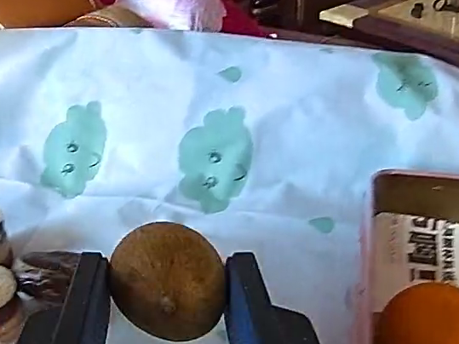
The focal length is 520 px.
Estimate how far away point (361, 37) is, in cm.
153.8
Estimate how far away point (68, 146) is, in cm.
33.6
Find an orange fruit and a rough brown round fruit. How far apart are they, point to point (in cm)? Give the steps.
Orange fruit: at (433, 336), depth ~ 15.8 cm
Rough brown round fruit: at (167, 278), depth ~ 10.9 cm
Offset in the image plane ~ 10.3 cm
Depth offset = 15.8 - 10.9 = 4.9 cm
Straight-line distance = sqrt(offset in the image plane**2 + depth offset**2) = sqrt(10.3**2 + 4.9**2) = 11.4 cm
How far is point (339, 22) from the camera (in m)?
1.597
